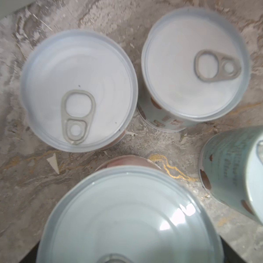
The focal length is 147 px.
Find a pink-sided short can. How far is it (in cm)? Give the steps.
Position in the image: (127, 216)
Edges: (53, 209), (204, 209)
Apparent span = 204 − 53 = 151 px
Physical span ≈ 6.2 cm
Distance from the camera = focal length × physical span ÷ apparent span = 147 × 6.2 ÷ 151 = 6.0 cm
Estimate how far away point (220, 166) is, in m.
0.120
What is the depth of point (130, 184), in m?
0.061
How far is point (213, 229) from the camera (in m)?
0.061
